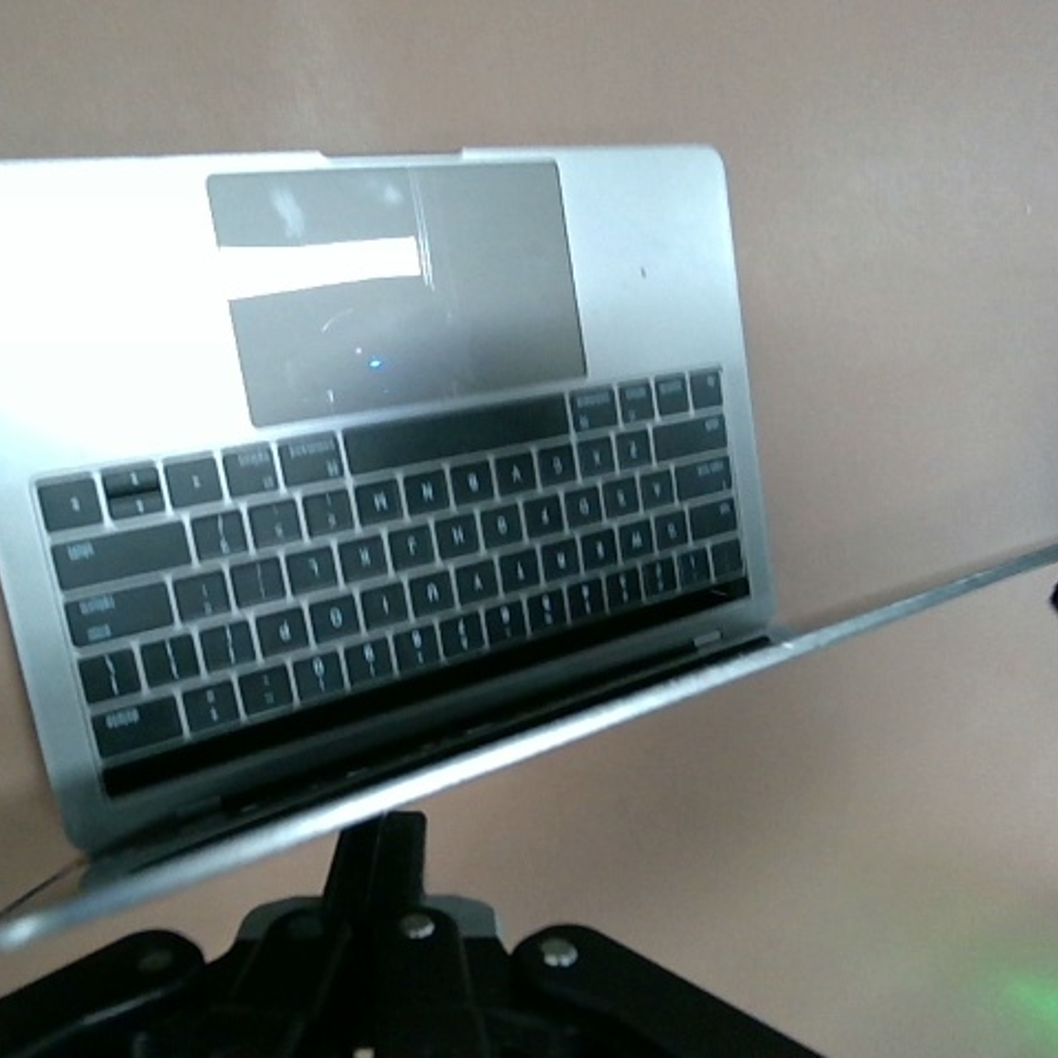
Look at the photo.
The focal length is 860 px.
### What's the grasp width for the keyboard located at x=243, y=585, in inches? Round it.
I'd put it at 4 inches.

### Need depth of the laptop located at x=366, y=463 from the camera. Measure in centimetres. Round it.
It's roughly 30 centimetres from the lens.

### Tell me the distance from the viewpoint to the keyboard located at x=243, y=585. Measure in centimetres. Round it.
Around 29 centimetres.

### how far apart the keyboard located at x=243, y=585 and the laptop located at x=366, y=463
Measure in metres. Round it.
Looks like 0.06 metres.

